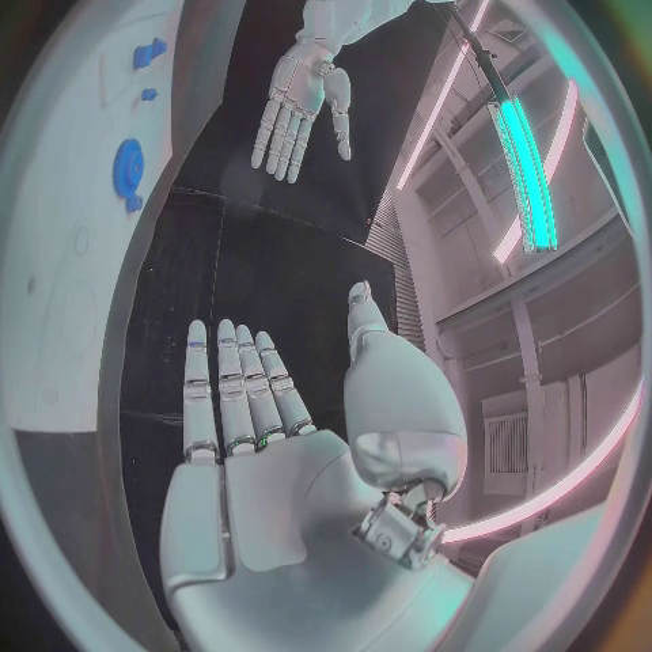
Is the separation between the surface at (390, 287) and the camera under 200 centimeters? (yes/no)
yes
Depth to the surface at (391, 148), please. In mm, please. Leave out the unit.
824
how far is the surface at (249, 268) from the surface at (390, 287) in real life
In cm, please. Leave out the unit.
86.4
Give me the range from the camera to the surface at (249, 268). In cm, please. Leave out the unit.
72.1
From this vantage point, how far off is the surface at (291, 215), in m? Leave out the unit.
0.879
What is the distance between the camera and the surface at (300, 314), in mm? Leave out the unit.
787
